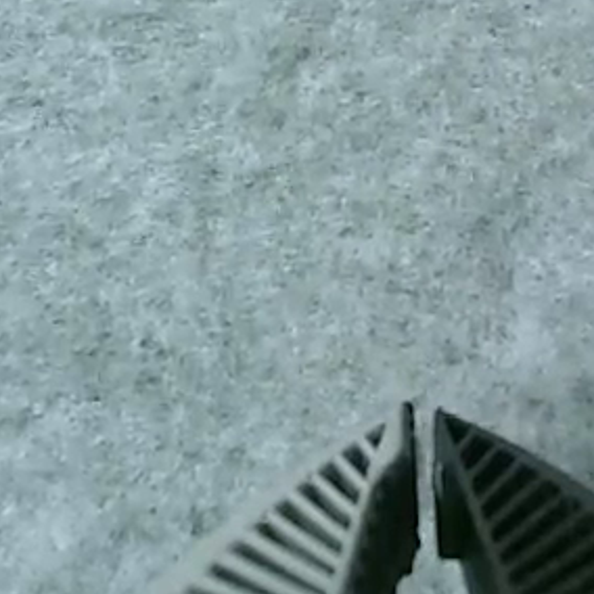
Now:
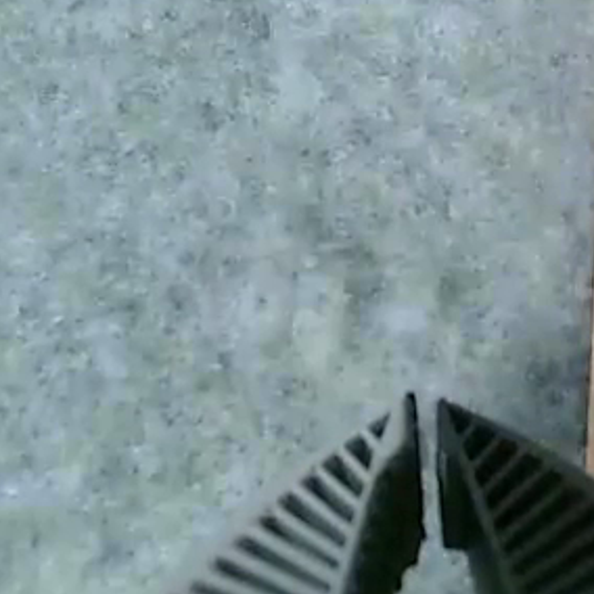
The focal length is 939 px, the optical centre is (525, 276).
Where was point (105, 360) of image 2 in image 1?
hidden
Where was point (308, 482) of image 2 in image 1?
on the gripper
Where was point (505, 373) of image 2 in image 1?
out of view
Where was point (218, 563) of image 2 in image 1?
on the gripper
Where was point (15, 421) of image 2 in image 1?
out of view
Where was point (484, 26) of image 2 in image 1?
out of view
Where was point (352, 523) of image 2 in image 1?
on the gripper
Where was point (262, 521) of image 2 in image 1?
on the gripper
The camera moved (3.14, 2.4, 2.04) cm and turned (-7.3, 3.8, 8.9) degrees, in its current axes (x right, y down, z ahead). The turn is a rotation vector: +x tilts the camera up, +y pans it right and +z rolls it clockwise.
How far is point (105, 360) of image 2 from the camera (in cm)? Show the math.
In image 1: hidden, so can't triangulate
Depth by eye ≈ 16.6 cm
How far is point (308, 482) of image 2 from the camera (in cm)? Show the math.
In image 1: it moves with the camera, so can't triangulate
Depth by eye ≈ 10.7 cm
